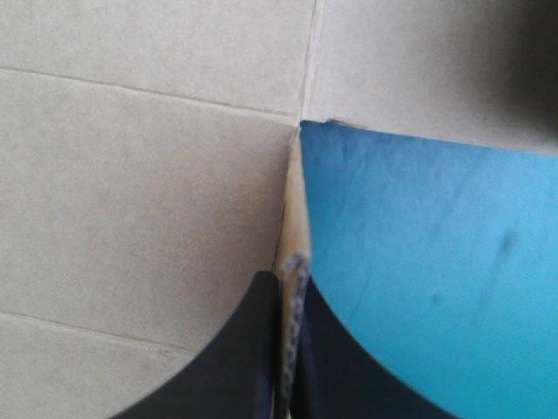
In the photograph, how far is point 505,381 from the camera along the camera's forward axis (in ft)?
0.670

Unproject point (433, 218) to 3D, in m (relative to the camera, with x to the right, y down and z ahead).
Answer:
(0.068, 0.013, 0.188)

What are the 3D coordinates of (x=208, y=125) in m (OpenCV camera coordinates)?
(-0.029, -0.027, 0.180)

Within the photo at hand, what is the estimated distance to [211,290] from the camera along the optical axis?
196 mm

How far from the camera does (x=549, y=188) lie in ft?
0.607

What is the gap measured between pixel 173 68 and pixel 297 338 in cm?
12.8

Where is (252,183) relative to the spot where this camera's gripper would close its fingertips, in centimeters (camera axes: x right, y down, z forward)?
(-1.2, -3.5, 6.3)

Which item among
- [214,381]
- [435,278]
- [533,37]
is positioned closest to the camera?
[214,381]

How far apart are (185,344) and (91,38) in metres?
0.138

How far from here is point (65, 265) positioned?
193 mm

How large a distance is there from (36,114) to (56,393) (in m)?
0.130

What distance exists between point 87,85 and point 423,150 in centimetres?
14.1

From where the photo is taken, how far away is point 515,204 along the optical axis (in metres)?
0.187

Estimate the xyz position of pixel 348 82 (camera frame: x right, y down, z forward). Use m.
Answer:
(0.029, -0.044, 0.176)

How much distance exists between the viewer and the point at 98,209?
0.616 ft

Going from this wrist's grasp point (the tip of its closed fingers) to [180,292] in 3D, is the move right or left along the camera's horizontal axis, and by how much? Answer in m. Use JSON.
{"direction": "left", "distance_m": 0.045}

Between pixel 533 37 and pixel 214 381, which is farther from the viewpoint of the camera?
pixel 533 37

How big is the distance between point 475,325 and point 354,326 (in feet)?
0.181

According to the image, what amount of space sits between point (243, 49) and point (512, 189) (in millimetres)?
127

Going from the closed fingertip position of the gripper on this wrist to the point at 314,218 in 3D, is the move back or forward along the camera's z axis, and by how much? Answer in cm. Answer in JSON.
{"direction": "forward", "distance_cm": 6.6}

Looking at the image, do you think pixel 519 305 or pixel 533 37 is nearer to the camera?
pixel 533 37

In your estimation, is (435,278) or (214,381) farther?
(435,278)

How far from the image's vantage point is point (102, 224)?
189 millimetres

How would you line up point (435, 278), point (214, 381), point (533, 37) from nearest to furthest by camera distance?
point (214, 381), point (533, 37), point (435, 278)

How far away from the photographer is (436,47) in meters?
0.173

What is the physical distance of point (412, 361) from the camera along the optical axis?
20.2 centimetres

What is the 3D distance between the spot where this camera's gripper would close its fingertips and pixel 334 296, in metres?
0.079
